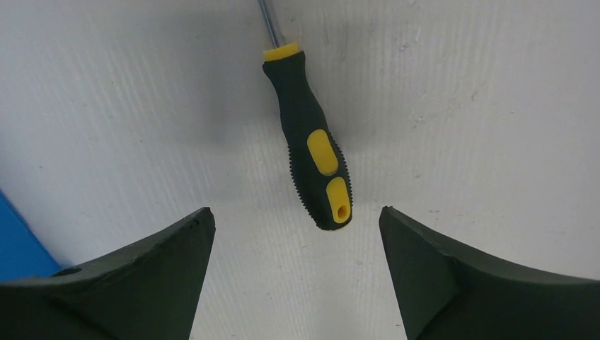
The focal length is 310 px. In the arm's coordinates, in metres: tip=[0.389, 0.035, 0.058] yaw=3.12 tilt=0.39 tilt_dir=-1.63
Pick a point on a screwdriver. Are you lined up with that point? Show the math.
Screwdriver: at (318, 163)
Going straight down, the gripper lands at: (297, 195)
Gap right in the image ~ 0.010 m
Gap up in the image ~ 0.021 m
Image right, in the arm's axes = (cos(yaw), sin(yaw)) = (cos(3.12), sin(3.12)) = (-1.000, 0.022)
Image up, in the arm's axes = (-sin(yaw), cos(yaw)) = (-0.022, -1.000)
Move = gap right * image right + gap up * image up = 0.010 * (-1.000, 0.022) + 0.021 * (-0.022, -1.000) = (-0.010, -0.021) m
Target = tip + move = (0.389, 0.035) + (-0.010, -0.021) = (0.379, 0.014) m
Length of the move = sqrt((-0.010)**2 + (-0.021)**2) = 0.023 m
Lined up (within 0.02 m)? 0.023 >= 0.02, so no
